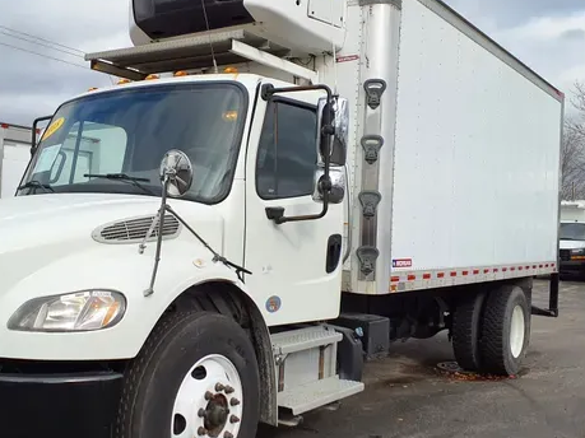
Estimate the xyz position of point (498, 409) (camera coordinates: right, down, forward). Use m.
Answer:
(1.85, 1.71, 6.82)

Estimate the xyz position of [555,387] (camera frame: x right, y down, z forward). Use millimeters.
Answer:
(2702, 1740, 7868)

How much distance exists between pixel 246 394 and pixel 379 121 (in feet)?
8.05

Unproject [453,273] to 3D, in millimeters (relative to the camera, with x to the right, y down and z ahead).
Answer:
(1488, 501, 6998)

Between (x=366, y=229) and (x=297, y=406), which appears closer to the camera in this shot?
(x=297, y=406)

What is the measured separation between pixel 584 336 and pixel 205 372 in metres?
9.50

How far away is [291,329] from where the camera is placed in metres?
5.09

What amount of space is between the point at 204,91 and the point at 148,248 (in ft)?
4.26

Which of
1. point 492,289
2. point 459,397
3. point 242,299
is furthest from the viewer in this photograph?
point 492,289

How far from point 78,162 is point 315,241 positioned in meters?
1.68

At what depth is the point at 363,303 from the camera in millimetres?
6397

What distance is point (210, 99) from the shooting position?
4604 millimetres

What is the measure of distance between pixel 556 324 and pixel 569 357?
387 cm

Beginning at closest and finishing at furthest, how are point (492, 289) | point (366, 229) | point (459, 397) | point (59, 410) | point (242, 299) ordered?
point (59, 410)
point (242, 299)
point (366, 229)
point (459, 397)
point (492, 289)

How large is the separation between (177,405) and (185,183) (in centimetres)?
114

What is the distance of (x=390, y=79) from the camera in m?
5.74

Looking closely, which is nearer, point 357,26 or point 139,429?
point 139,429

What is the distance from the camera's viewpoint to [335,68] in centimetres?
579

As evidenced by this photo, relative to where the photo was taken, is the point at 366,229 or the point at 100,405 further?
the point at 366,229

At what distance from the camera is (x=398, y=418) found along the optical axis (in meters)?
6.32

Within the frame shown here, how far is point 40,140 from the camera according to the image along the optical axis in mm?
5280

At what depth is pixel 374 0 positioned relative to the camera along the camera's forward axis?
574 centimetres

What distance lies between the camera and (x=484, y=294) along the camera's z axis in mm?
8472
